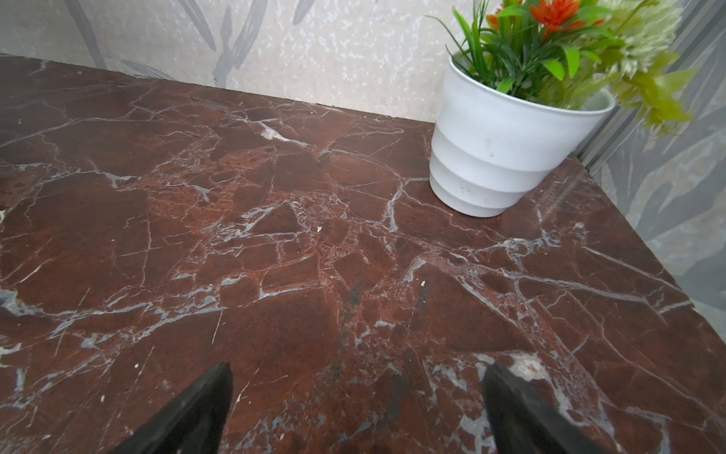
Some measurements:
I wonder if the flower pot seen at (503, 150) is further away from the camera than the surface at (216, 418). yes
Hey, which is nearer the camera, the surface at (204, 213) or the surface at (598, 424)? the surface at (598, 424)
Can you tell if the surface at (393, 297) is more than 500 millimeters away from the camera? no
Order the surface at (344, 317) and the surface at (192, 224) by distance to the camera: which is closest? the surface at (344, 317)
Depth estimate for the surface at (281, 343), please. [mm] roughly 170 millimeters
